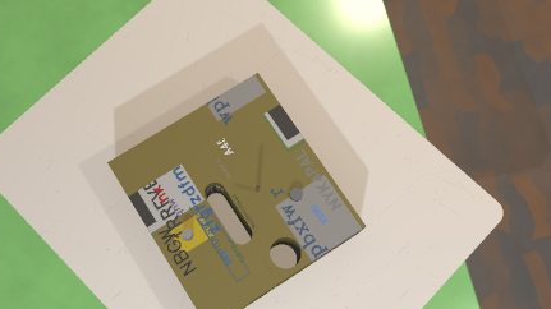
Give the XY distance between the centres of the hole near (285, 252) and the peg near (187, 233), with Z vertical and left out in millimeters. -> 102
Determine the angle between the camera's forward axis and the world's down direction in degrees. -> 17
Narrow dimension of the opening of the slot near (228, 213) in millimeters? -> 22
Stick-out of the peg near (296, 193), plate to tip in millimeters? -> 6
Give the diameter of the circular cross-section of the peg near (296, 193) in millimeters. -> 14
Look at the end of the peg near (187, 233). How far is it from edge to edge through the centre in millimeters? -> 11
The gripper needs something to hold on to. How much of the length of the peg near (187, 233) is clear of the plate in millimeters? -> 12
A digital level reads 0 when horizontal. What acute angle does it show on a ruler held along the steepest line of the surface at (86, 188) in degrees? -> 0
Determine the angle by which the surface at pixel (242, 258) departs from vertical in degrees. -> 90
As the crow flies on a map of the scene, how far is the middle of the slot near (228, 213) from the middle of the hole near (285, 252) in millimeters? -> 72
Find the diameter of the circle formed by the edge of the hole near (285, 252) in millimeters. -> 32
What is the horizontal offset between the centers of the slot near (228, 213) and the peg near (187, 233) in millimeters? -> 48
